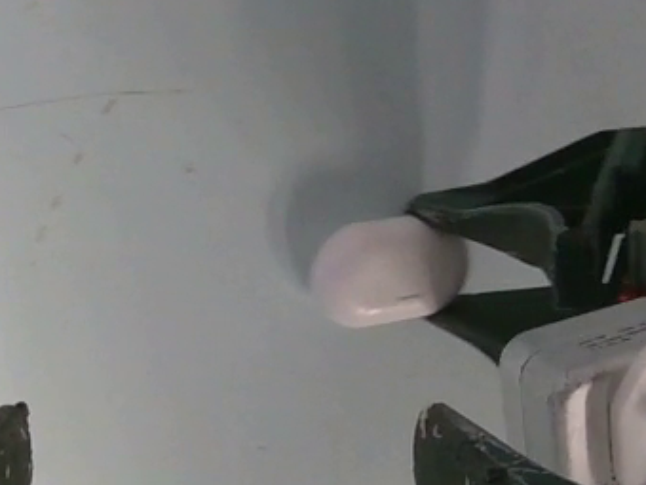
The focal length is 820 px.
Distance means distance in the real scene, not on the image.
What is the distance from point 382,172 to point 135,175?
0.100m

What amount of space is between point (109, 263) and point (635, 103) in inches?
9.89

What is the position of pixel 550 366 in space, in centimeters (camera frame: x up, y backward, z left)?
(-2.6, -17.8, -4.8)

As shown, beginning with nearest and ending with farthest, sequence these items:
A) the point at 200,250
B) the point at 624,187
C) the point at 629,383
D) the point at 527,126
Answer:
1. the point at 629,383
2. the point at 624,187
3. the point at 200,250
4. the point at 527,126

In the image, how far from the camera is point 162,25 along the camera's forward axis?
0.870 feet

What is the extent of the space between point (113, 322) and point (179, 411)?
0.045 meters

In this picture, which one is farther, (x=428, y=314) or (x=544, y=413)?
(x=428, y=314)

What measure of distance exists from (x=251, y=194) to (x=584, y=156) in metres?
0.115

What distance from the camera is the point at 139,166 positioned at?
0.270 m

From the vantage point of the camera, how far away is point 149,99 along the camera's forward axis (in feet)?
0.877

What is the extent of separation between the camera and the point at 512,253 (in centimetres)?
27.0

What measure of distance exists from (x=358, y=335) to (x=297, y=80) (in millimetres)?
105

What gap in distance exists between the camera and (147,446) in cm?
29.2

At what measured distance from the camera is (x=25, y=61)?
0.244 metres

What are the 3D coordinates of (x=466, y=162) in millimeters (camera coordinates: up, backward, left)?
(32, -345, -57)

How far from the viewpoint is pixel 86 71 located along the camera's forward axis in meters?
0.255

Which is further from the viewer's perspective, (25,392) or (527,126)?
(527,126)

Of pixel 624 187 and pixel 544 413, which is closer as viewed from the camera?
pixel 544 413

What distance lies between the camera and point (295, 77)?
0.295m

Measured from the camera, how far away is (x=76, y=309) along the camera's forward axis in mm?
268

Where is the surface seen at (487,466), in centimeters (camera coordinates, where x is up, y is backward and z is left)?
(-3.0, -11.1, -2.2)

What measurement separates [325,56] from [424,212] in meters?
0.067

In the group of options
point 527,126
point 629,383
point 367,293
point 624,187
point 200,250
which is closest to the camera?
point 629,383
